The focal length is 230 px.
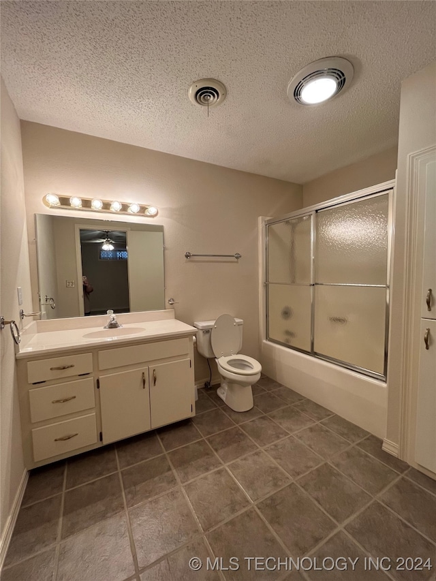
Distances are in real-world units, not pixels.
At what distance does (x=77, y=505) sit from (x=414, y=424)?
6.67 ft

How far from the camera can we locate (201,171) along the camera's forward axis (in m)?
2.47

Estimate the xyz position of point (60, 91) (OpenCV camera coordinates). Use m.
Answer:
(-0.99, -1.26, 1.47)

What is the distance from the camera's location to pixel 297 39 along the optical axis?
1167mm

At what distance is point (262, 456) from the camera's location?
1.59 metres

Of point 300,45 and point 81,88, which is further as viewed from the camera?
point 81,88

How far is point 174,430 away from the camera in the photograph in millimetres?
1888

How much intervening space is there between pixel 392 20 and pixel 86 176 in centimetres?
214

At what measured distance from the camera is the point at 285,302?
9.03ft

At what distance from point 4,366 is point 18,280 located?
562 millimetres

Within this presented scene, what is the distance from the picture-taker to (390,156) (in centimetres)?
221

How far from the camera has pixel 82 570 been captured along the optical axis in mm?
983

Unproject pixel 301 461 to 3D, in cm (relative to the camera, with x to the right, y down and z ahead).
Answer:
(55, 113, 154)

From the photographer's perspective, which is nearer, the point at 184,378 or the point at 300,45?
the point at 300,45

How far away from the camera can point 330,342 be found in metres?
2.26

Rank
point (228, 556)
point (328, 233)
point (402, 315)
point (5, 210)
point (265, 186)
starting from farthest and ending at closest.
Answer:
point (265, 186)
point (328, 233)
point (402, 315)
point (5, 210)
point (228, 556)

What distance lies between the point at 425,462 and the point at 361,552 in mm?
732

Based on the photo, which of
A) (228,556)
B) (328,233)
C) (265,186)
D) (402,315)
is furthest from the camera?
(265,186)

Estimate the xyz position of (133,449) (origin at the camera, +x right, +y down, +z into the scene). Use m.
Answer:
(-0.62, 1.15, 1.69)

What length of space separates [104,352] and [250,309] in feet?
5.78

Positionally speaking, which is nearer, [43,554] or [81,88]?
[43,554]

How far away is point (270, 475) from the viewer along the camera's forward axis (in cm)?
144

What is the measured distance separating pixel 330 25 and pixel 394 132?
4.24ft
